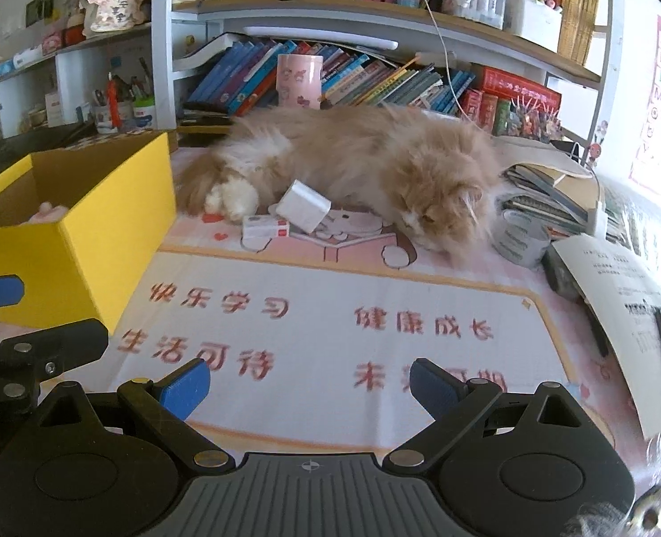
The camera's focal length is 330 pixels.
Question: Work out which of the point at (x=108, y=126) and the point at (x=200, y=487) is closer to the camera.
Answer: The nearer one is the point at (x=200, y=487).

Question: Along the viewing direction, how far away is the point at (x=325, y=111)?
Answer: About 48.9 centimetres.

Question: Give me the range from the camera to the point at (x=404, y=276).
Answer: The depth is 34.8 centimetres.

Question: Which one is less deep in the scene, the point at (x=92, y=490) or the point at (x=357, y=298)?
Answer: The point at (x=92, y=490) is the nearer one.

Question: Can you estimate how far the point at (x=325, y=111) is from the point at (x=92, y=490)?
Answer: Best guess: 53.8 centimetres.

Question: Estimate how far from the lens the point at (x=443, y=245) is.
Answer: Somewhere near 37.3 centimetres.

